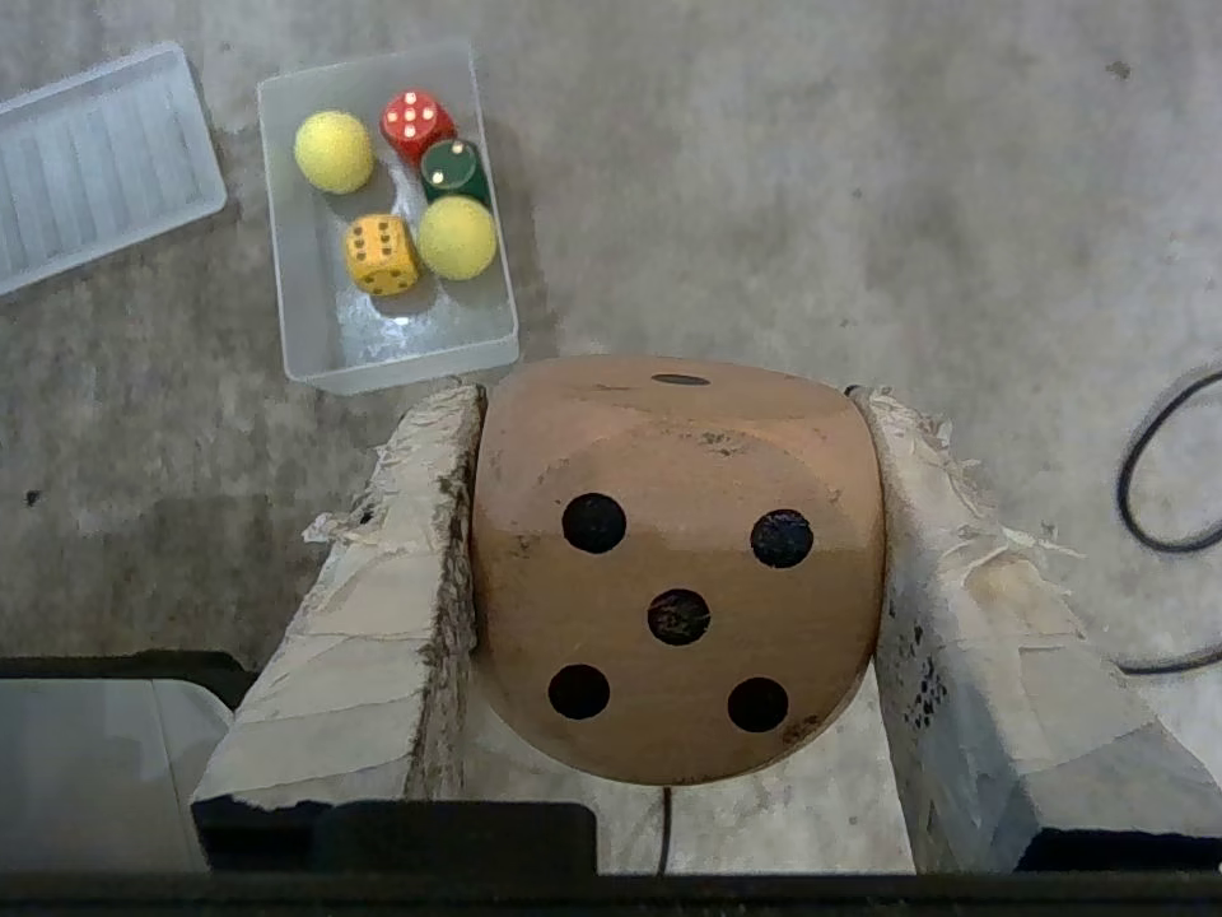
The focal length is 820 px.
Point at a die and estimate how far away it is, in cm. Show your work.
Location: (383, 271)
Edges: (367, 216), (389, 294)
Span in pixels = √((389 - 367)² + (294 - 216)²) = 81 px
Actual span ≈ 6.3 cm
Depth = focal length · actual span / span in pixels = 820 · 6.3 / 81 = 63.8 cm
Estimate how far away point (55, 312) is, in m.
0.719
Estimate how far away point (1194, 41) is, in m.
0.702
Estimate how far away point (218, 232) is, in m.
0.724
